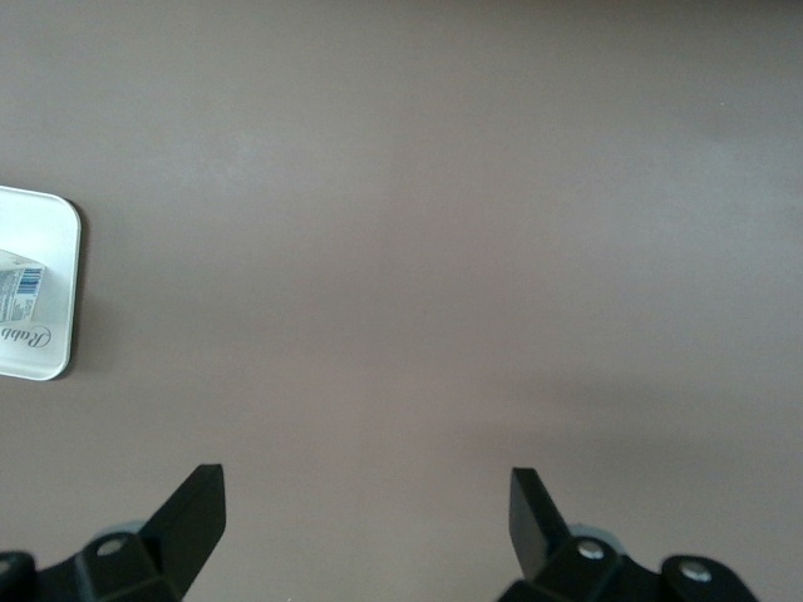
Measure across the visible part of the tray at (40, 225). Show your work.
Real span ≈ 22.1 cm
Edges: (40, 193), (40, 380)
Span in pixels = 380 − 193 = 187 px
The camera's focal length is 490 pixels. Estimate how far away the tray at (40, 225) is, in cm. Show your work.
Distance from the camera = focal length × real span / span in pixels = 490 × 22.1 / 187 = 57.9 cm
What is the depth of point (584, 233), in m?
0.549
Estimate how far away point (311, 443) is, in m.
0.586
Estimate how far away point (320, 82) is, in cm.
53.7
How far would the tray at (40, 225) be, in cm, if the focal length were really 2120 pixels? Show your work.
Distance from the camera = focal length × real span / span in pixels = 2120 × 22.1 / 187 = 250.5 cm
